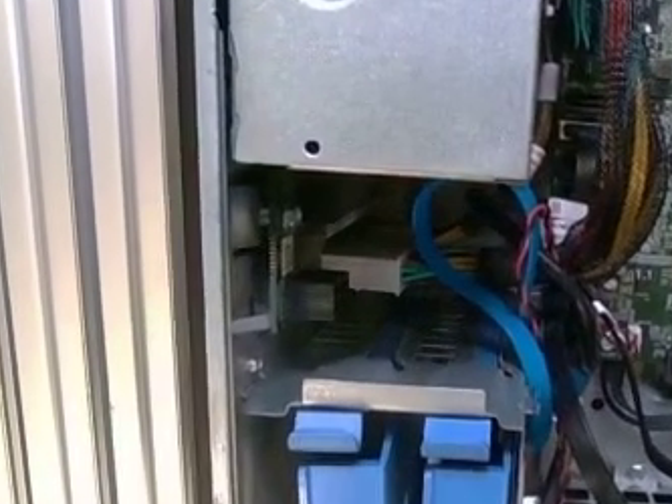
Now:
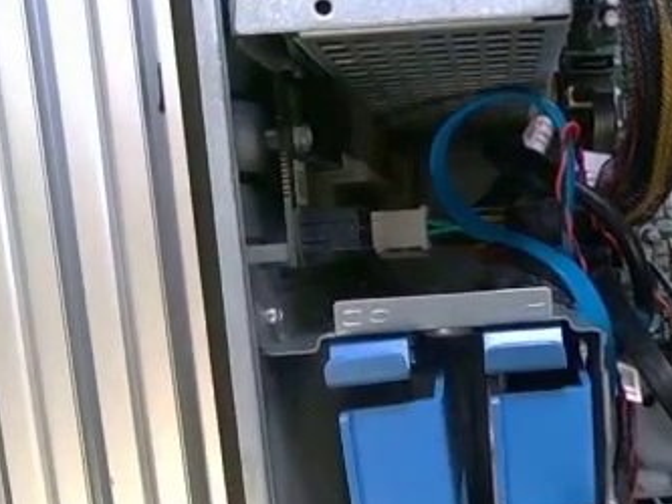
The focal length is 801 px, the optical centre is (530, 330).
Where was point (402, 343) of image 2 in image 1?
[357, 418]
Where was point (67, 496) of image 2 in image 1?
[69, 413]
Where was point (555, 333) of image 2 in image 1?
[485, 426]
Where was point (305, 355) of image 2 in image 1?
[275, 417]
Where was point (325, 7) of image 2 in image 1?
[314, 147]
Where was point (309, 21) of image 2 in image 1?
[299, 157]
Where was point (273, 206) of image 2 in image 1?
[261, 272]
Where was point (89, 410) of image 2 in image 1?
[94, 341]
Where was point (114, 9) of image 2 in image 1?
out of view
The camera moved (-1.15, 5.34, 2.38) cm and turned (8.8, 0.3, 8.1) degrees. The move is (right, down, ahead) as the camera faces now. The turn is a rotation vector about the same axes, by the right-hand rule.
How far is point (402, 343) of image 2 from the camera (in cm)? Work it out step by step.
Same point in image 1: (357, 418)
Lens distortion: small
Corrected for the turn = (357, 418) rotated by (-8.8, -0.3, -8.1) degrees = (371, 570)
Disparity in y = 570 - 343 = 227 px
Pixels from centre = 570 - 330 = 240 px
Depth = (focal length * move down - pixels from centre * move ahead) / disparity = (801 * 5.34 - 240 * 2.38) / 227 = (4277.34 - 571.2) / 227 = 3706.14 / 227 = 16.3 cm
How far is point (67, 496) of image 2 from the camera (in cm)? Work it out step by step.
Same point in image 1: (69, 413)
Lens distortion: small
Corrected for the turn = (69, 413) rotated by (-8.8, -0.3, -8.1) degrees = (73, 608)
Disparity in y = 608 - 496 = 112 px
Pixels from centre = 608 - 330 = 278 px
Depth = (focal length * move down - pixels from centre * move ahead) / disparity = (801 * 5.34 - 278 * 2.38) / 112 = (4277.34 - 661.64) / 112 = 3615.7 / 112 = 32.3 cm
